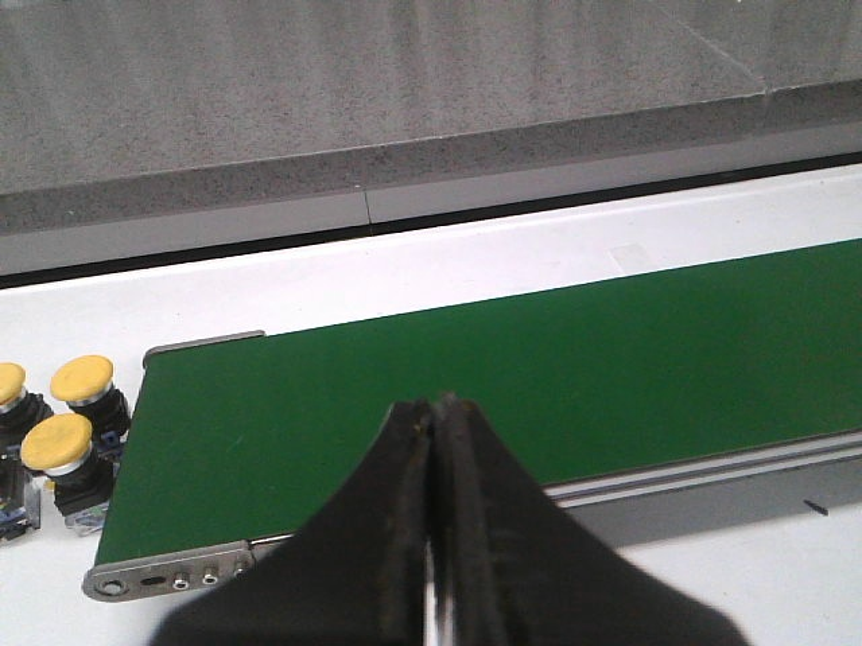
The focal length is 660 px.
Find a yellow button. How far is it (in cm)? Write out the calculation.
Location: (55, 443)
Opposite edges: (23, 441), (89, 441)
Apparent span = 89 - 23 = 66 px
Physical span ≈ 3.7 cm
Distance = focal length × physical span / apparent span = 660 × 3.7 / 66 = 37.0 cm
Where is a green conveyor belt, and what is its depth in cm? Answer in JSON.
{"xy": [695, 362], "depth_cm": 39.2}
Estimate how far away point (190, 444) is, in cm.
37.5
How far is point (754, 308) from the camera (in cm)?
42.4
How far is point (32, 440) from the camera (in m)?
0.377
